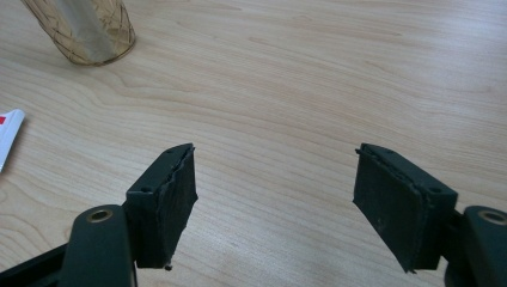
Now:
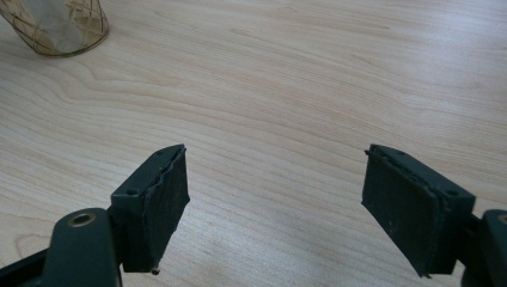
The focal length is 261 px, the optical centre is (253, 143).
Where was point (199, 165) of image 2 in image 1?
[224, 165]
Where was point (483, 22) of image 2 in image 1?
[495, 27]
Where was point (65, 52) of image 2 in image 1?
[97, 61]
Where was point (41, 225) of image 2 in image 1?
hidden
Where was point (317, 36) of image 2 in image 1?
[331, 43]
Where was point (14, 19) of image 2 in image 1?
[55, 33]
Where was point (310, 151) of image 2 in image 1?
[327, 152]
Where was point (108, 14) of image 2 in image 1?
[133, 25]
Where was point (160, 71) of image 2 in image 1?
[185, 78]
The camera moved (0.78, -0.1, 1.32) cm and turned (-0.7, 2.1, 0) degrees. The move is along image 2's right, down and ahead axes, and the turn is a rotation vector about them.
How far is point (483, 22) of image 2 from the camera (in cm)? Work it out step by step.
Match in image 1: (495, 27)
Lens distortion: small
Corrected for the turn = (495, 27) rotated by (0.7, -2.1, 0) degrees = (479, 27)
Parallax in y = 27 − 22 = 5 px, too small to triangulate
Depth ≈ 25.1 cm
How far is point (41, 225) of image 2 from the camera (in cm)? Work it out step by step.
Match in image 1: hidden, so can't triangulate
Depth ≈ 14.0 cm
